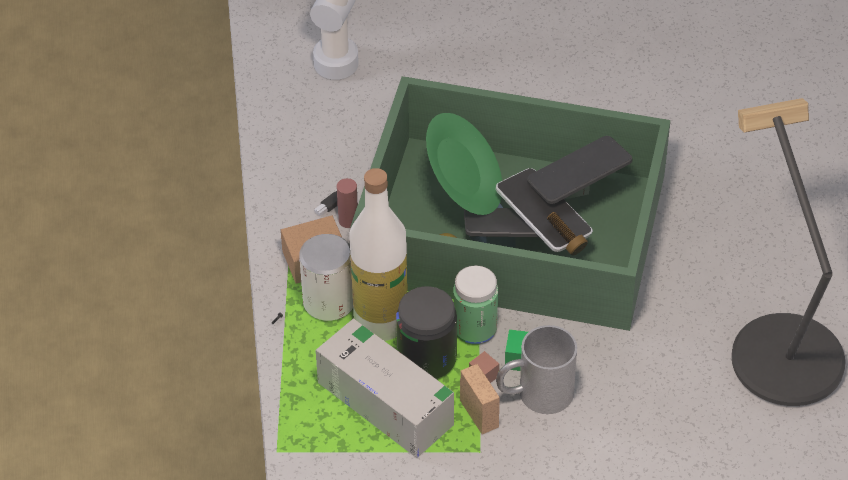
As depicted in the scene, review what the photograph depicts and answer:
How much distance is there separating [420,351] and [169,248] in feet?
4.464

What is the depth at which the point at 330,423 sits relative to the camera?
2.961m

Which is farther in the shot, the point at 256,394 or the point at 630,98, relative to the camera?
the point at 256,394

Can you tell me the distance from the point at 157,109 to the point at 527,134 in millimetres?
1414

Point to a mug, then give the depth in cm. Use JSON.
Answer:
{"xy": [544, 370], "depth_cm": 289.4}

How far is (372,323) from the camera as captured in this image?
302.3 cm

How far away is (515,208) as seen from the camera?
3097 millimetres

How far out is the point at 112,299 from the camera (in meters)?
4.135

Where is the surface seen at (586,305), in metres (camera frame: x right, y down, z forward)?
(0.226, 0.091, 3.039)

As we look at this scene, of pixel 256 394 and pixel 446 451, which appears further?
pixel 256 394

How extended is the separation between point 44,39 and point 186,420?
41.33 inches

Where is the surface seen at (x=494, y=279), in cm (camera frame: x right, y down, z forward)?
(9.6, 5.4, 298.3)

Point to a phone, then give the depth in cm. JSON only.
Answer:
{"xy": [579, 169], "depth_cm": 312.0}

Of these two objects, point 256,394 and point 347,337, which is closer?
point 347,337

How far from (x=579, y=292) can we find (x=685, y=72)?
1.736 feet

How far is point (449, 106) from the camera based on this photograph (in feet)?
10.578

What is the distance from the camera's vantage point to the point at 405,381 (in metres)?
2.912

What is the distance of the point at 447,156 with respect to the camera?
3.118 meters

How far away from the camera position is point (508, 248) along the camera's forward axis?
300.2cm
